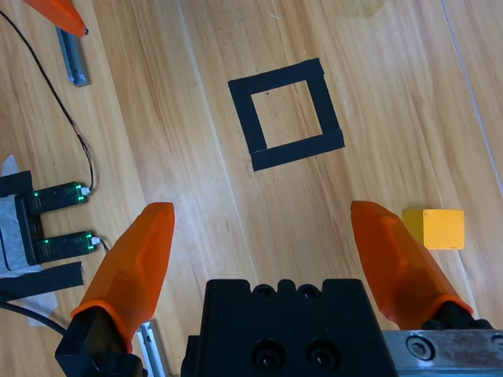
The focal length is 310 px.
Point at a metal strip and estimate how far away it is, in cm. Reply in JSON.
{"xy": [71, 59], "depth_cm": 31.4}
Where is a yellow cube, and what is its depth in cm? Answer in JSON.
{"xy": [444, 228], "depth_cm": 29.1}
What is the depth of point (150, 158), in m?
0.326
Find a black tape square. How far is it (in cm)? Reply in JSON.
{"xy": [299, 151], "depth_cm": 33.1}
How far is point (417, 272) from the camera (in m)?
0.099
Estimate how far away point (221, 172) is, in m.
0.328
